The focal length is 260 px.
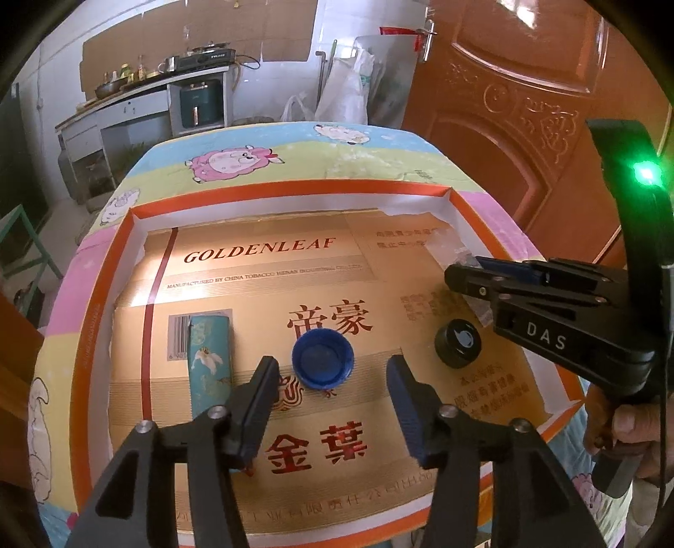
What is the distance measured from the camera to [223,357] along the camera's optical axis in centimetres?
11.7

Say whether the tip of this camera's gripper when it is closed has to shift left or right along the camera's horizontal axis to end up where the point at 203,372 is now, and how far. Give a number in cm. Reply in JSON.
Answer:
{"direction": "left", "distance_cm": 6.3}

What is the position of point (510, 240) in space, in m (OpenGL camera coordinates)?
(0.206, 0.063, -0.249)

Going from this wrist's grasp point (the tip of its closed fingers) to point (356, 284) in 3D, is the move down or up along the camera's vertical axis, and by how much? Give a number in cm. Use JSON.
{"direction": "up", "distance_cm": 4.1}

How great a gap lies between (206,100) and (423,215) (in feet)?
5.059

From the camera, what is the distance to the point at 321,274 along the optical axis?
0.170 m

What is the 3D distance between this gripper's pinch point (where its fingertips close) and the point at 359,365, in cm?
1.5

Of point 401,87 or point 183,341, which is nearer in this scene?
point 183,341

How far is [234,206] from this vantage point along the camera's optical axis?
19.0 centimetres

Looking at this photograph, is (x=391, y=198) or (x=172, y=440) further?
(x=391, y=198)

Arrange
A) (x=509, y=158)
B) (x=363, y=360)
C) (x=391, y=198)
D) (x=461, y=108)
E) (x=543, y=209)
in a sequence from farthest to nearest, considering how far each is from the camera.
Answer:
1. (x=461, y=108)
2. (x=509, y=158)
3. (x=543, y=209)
4. (x=391, y=198)
5. (x=363, y=360)

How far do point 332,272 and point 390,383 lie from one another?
85 millimetres

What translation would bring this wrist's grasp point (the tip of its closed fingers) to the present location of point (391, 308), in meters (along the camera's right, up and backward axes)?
(0.036, 0.026, -0.029)

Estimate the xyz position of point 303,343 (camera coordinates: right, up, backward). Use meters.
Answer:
(-0.015, -0.024, -0.124)

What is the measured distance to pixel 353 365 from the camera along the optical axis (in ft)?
0.403

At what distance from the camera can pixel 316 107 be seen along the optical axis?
1478 millimetres

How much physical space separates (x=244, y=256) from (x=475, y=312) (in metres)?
0.169

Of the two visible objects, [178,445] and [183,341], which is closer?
[178,445]

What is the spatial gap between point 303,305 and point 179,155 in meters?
0.335

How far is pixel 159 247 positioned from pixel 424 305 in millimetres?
205

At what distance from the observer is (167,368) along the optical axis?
117mm

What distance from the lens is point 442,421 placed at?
7.2 centimetres

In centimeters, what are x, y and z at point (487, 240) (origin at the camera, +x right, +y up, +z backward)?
(13.1, 4.7, -19.1)

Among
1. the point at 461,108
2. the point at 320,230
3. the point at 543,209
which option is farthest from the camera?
the point at 461,108

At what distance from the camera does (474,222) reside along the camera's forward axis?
203mm

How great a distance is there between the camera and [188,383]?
11.5 centimetres
